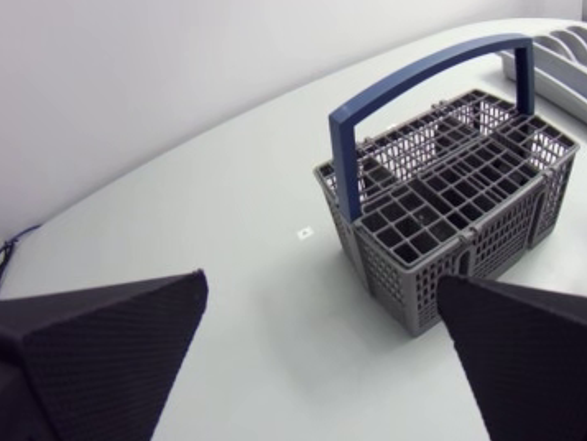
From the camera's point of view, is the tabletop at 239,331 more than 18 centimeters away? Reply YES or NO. YES
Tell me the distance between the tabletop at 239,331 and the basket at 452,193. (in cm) 25.8 centimeters
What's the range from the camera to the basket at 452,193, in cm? 29.2 centimeters
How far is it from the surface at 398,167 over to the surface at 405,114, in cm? 28.1 centimeters
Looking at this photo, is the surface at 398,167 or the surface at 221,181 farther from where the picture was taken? The surface at 221,181
